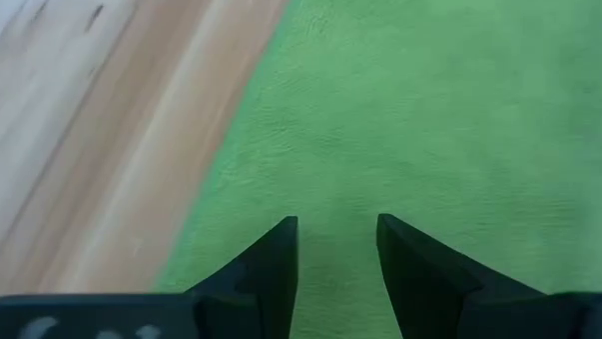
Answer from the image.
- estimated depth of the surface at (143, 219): 5 in
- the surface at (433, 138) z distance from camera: 5 in
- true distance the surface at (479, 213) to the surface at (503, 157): 1 in
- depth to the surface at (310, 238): 5 in
